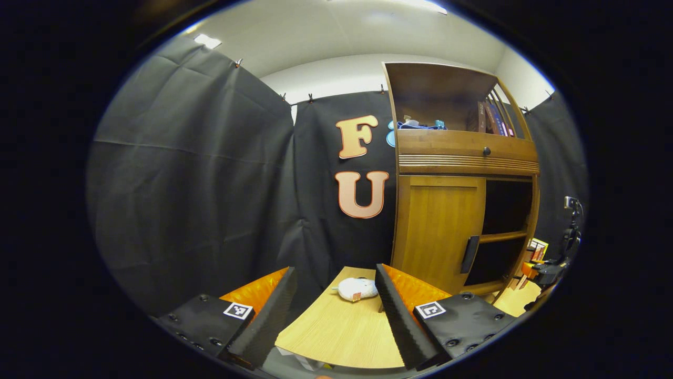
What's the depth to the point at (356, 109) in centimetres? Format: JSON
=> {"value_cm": 107}
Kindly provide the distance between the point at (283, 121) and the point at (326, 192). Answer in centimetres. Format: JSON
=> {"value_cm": 67}
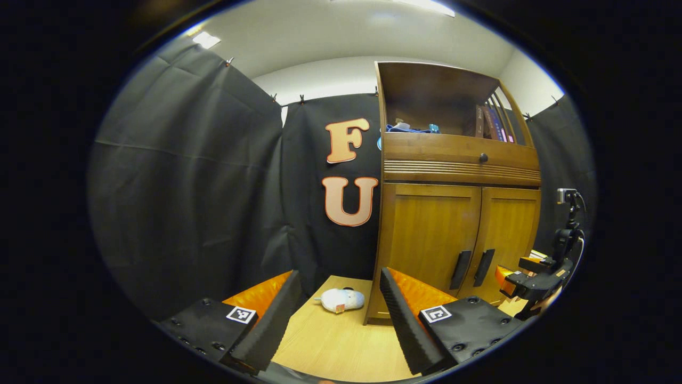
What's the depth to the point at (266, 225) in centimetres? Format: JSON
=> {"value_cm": 94}
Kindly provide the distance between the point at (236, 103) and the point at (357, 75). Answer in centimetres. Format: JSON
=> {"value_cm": 99}
